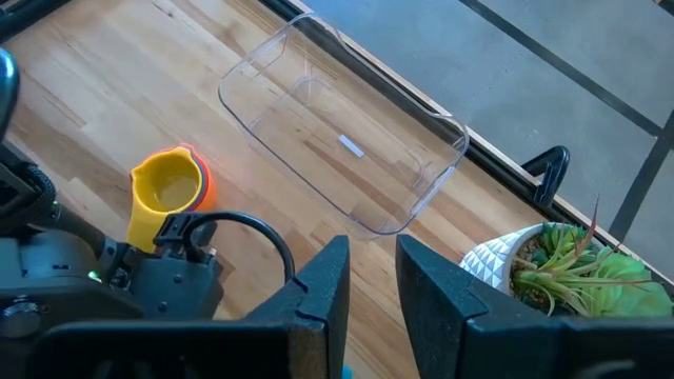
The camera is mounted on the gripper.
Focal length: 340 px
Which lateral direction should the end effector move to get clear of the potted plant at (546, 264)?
Left
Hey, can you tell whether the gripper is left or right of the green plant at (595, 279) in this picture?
Left
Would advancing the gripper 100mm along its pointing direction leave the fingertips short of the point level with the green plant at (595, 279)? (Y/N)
Y
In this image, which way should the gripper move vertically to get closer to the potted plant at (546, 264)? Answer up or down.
Down
